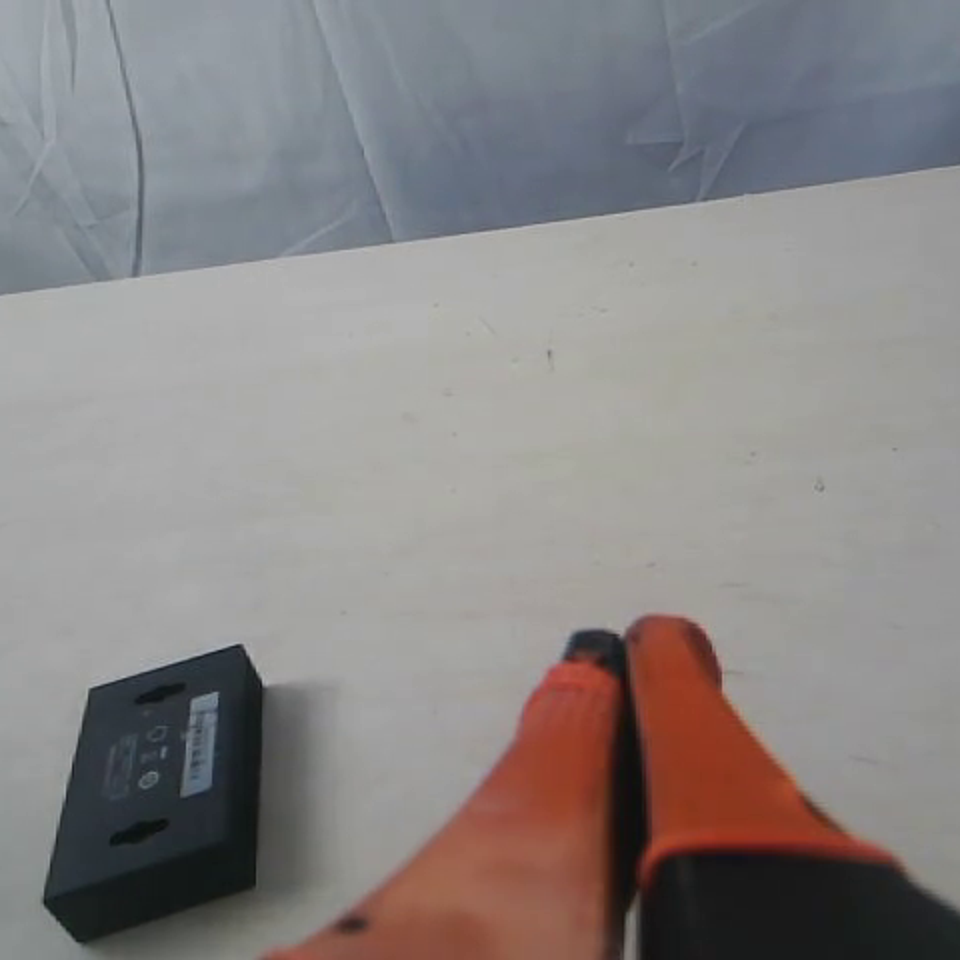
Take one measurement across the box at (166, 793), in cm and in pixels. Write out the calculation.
Physical span ≈ 5.8 cm
Edges: (66, 790), (258, 797)
Apparent span = √((258 − 66)² + (797 − 790)²) = 192 px
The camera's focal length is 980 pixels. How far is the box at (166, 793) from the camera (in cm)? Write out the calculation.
Distance = focal length × physical span ÷ apparent span = 980 × 5.8 ÷ 192 = 29.6 cm
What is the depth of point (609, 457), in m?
0.45
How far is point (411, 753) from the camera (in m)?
0.33
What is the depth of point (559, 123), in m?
0.74
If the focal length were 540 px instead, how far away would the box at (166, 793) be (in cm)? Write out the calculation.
Distance = focal length × physical span ÷ apparent span = 540 × 5.8 ÷ 192 = 16.3 cm
